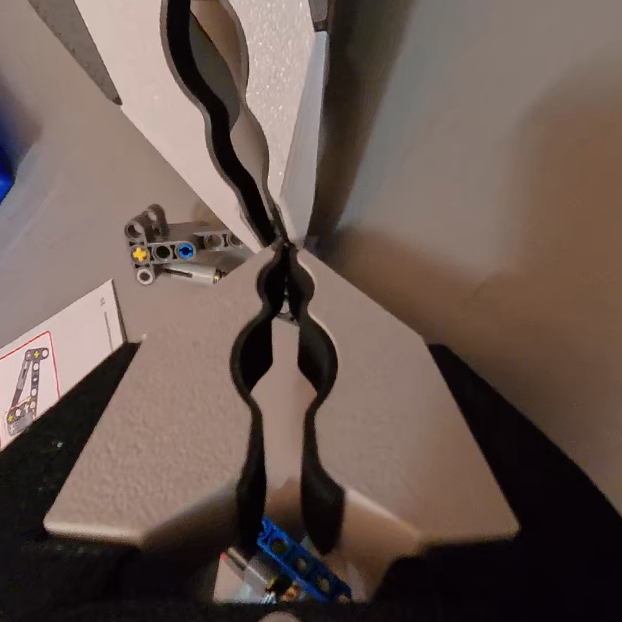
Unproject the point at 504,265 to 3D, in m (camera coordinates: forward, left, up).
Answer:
(0.156, -0.059, 0.014)

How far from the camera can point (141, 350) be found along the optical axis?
93 mm

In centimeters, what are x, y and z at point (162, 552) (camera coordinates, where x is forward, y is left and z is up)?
(6.3, 1.9, -3.1)

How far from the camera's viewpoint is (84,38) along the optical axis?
13.2 centimetres

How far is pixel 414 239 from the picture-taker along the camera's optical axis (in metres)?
0.169

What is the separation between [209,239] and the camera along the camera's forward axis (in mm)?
169

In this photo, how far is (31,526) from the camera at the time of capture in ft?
0.207

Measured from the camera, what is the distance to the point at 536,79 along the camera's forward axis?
0.526 ft

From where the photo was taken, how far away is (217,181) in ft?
0.474

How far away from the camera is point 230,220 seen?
0.153m

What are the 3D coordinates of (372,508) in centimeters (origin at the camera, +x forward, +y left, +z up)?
(6.8, -0.8, -2.7)

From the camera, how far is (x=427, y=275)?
0.166 meters
